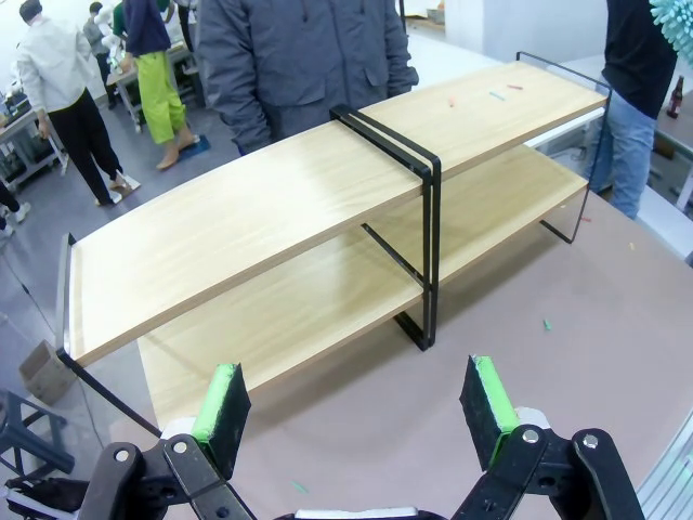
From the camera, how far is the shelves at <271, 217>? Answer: About 0.39 metres.
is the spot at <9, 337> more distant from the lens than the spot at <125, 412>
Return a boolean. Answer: True
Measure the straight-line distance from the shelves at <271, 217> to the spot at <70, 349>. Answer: About 0.25 metres.
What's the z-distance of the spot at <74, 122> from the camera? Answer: About 1.71 metres.
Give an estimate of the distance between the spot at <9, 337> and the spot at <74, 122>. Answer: About 1.32 metres.
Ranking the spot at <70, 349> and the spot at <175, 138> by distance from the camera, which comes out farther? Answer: The spot at <175, 138>.
